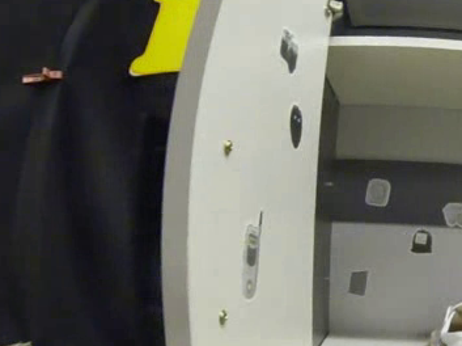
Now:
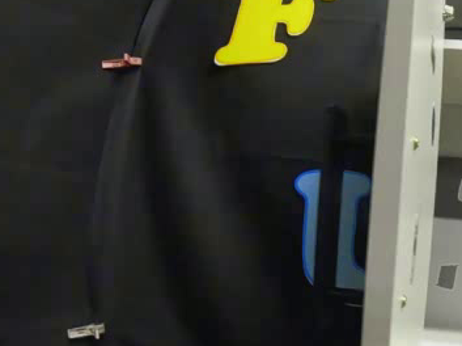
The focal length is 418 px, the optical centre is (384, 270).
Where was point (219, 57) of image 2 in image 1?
[134, 67]
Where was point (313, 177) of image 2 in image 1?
hidden
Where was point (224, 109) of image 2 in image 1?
[137, 119]
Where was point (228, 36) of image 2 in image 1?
[144, 45]
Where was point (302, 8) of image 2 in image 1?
hidden
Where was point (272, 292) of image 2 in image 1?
hidden
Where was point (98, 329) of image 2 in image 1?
out of view
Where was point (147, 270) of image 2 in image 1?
[68, 286]
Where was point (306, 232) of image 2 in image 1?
hidden
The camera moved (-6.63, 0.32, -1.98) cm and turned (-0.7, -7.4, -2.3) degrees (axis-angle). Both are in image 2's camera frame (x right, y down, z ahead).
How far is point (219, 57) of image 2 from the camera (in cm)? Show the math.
Same point in image 1: (134, 67)
Lens distortion: too large to triangulate
Depth by eye ≈ 79.3 cm
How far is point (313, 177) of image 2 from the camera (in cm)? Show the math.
Same point in image 1: hidden, so can't triangulate
Depth by eye ≈ 80.8 cm
